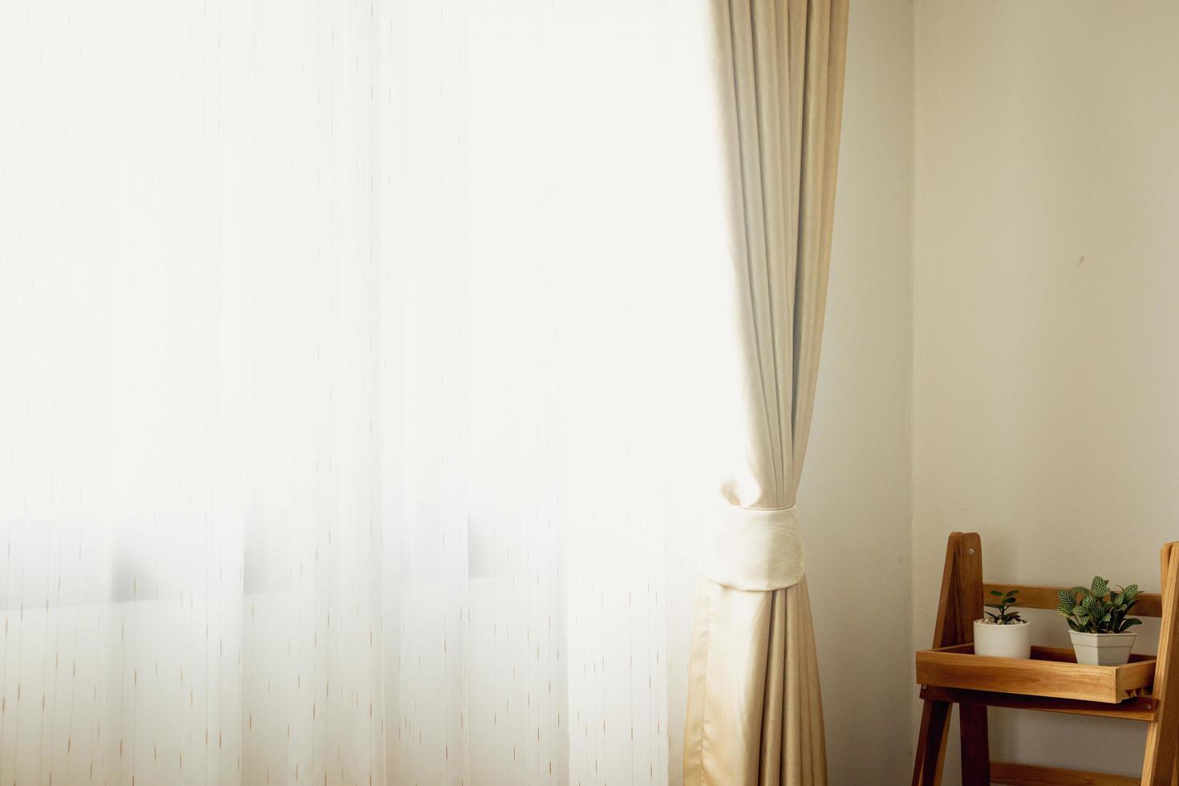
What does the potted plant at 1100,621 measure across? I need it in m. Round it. Something like 0.14 metres.
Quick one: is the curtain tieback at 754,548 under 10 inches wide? Yes
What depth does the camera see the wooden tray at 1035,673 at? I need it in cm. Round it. 192 centimetres.
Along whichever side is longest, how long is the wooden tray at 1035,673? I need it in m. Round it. Approximately 0.37 metres.
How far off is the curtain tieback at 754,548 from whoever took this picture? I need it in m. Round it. I'd estimate 1.90 metres.
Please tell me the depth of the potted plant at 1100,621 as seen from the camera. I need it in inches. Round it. It's 77 inches away.
